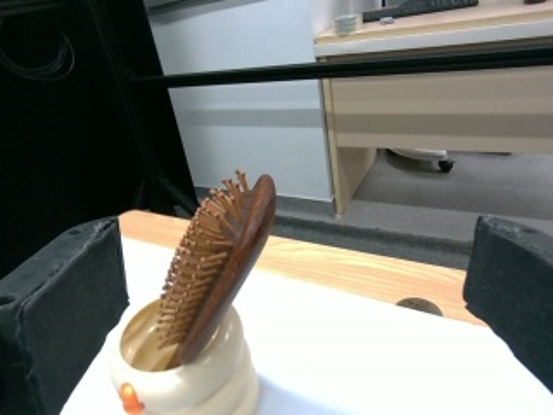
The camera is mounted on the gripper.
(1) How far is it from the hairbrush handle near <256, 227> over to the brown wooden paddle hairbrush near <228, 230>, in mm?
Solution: ~16 millimeters
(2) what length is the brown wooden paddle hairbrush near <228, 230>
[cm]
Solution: Looks like 10.9 centimeters.
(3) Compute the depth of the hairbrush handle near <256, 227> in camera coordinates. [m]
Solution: Approximately 0.189 meters.
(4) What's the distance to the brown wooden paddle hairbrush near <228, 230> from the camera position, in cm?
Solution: Around 19.7 centimeters.
